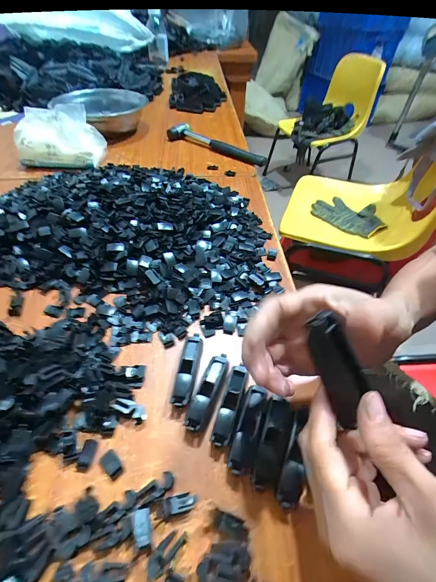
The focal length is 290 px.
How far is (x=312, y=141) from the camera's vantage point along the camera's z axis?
4.978ft

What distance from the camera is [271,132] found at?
2288 mm

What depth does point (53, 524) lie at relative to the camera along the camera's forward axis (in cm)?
18.8

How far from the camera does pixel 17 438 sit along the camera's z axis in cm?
21.3

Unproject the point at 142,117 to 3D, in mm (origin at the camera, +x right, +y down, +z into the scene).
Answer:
(-184, -422, 699)

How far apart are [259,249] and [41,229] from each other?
0.277 metres

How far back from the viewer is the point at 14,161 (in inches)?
20.97

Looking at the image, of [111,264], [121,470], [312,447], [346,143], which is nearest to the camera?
[312,447]

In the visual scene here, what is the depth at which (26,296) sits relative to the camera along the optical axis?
0.320 metres

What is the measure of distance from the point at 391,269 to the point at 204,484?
0.722m

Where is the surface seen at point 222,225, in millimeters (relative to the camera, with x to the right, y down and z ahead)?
(6, -92, 402)

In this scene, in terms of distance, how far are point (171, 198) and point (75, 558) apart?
380 millimetres

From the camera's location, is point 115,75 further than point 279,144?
No

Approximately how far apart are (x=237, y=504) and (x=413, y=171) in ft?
3.067

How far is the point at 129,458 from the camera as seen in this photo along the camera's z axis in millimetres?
221

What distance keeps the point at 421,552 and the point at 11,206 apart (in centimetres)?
51.3

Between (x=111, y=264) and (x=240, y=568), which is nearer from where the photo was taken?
(x=240, y=568)

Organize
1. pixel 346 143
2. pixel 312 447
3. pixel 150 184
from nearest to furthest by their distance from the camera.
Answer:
1. pixel 312 447
2. pixel 150 184
3. pixel 346 143

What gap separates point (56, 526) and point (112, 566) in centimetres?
4.4

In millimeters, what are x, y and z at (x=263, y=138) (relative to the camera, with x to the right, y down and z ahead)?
(366, -1231, 2315)

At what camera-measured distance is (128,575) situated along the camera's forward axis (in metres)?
0.178

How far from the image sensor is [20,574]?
171 millimetres

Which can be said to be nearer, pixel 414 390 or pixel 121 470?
pixel 121 470
